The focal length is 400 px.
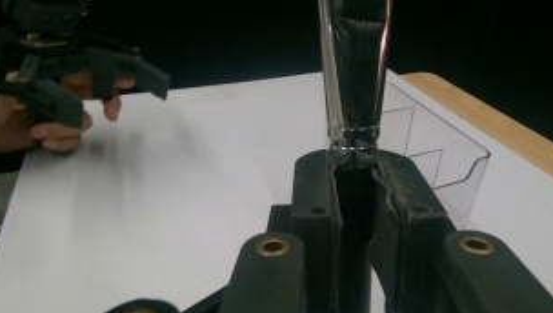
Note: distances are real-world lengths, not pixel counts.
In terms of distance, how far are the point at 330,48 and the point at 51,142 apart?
411 millimetres

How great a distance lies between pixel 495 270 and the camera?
0.059m

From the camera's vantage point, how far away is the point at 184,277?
0.297 metres

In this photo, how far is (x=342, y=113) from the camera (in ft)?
0.284

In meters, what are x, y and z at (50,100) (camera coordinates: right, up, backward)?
(-0.166, 0.041, -0.311)

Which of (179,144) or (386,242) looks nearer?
(386,242)

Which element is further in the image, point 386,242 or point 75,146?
point 75,146

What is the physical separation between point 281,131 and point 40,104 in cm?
24.0

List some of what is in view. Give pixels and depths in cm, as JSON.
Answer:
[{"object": "thin dark strip", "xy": [351, 40], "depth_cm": 8.0}]

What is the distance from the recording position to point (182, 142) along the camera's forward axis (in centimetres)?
45.5

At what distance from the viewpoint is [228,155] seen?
43.3 cm

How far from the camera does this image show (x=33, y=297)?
0.945ft

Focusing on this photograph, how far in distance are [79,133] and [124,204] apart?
0.104 meters

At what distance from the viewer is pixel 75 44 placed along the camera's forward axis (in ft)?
1.257

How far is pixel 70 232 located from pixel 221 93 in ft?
0.935

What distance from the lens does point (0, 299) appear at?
0.287 m

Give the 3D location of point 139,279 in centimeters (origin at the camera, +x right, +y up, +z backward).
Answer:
(-9.8, -8.9, -29.7)

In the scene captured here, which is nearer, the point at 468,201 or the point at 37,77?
the point at 468,201
